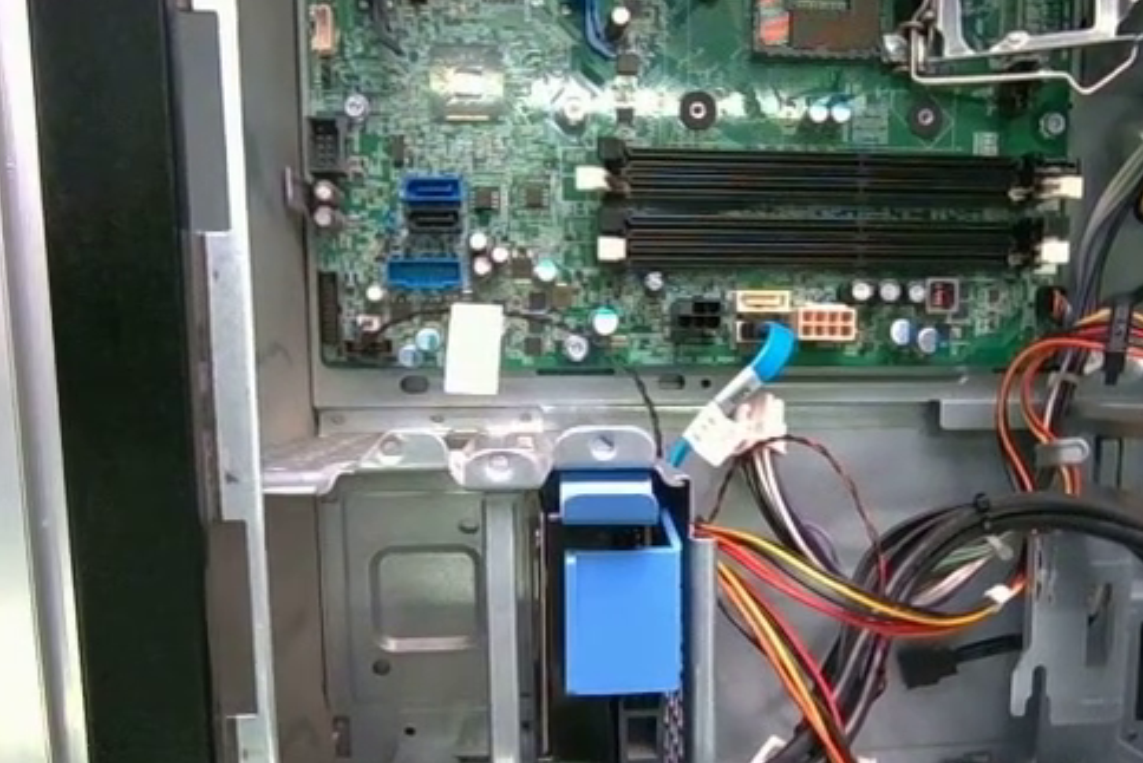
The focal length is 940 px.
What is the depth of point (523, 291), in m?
0.295
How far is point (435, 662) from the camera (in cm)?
32.1
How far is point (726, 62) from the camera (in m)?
0.294
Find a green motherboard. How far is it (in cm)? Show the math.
Position in the image: (631, 126)
Opposite edges: (305, 139), (1066, 139)
Apparent size = 1066 - 305 = 761 px
Actual size ≈ 24.5 cm
Depth = focal length * actual size / apparent size = 940 * 24.5 / 761 = 30.3 cm
